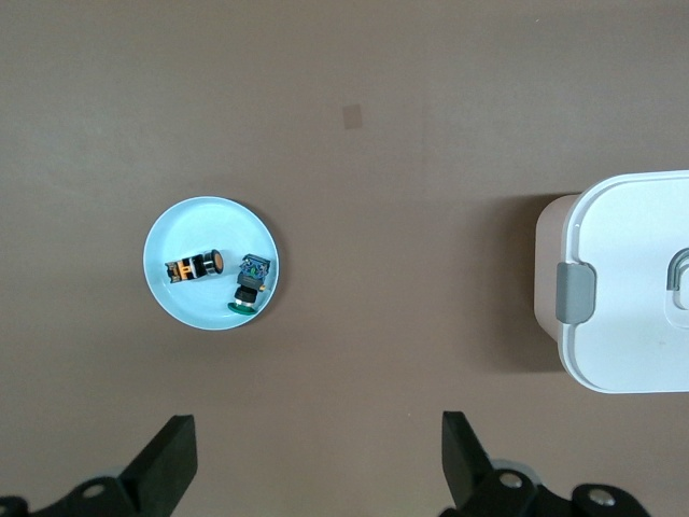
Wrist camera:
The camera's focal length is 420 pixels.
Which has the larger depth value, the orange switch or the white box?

The orange switch.

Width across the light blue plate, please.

Roughly 0.186 m.

